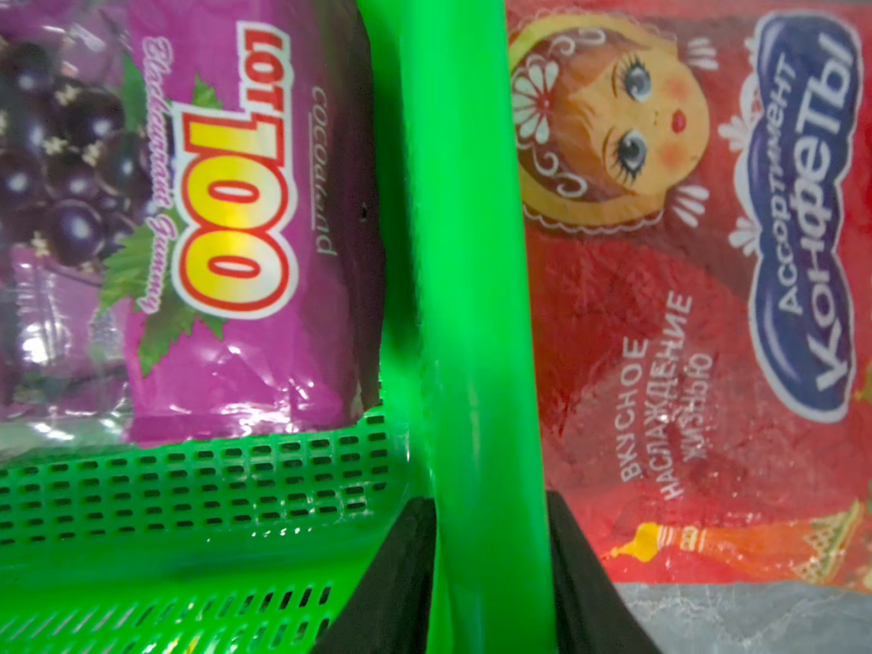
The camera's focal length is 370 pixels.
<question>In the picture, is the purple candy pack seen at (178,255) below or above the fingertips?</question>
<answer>above</answer>
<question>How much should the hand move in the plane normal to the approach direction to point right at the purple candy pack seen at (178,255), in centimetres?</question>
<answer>8.0 cm left / 5.9 cm up</answer>
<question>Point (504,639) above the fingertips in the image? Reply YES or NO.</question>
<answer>NO</answer>
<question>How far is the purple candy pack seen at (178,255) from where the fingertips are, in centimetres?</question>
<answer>10.3 cm</answer>
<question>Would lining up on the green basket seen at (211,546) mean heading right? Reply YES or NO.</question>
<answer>NO</answer>
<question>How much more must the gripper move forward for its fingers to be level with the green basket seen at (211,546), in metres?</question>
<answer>0.033 m</answer>
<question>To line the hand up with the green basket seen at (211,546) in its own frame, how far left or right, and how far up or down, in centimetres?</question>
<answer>11.5 cm left / 5.9 cm down</answer>
